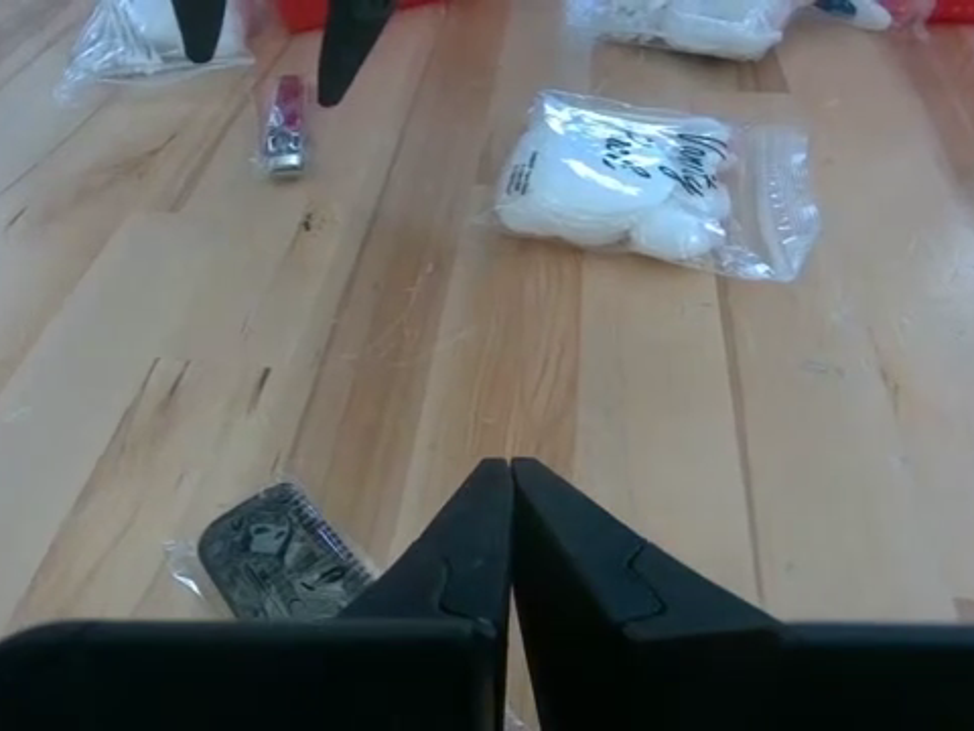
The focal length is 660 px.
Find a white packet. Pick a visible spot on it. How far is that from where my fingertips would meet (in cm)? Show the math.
Where the fingertips would meet: pixel (517, 486), depth ≈ 11.0 cm
White packet: pixel (662, 183), depth ≈ 22.3 cm
Forward = object depth - fingertip depth = 22.3 - 11.0 = 11.3 cm
Right of the fingertips ≈ 6.0 cm
Down from the fingertips ≈ -8.3 cm
Straight-line distance = sqrt(forward^2 + right^2 + down^2) = sqrt(11.3^2 + 6.0^2 + (-8.3)^2) = 15.3 cm
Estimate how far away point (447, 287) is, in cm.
22.0
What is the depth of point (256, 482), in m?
0.18
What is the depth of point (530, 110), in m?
0.26
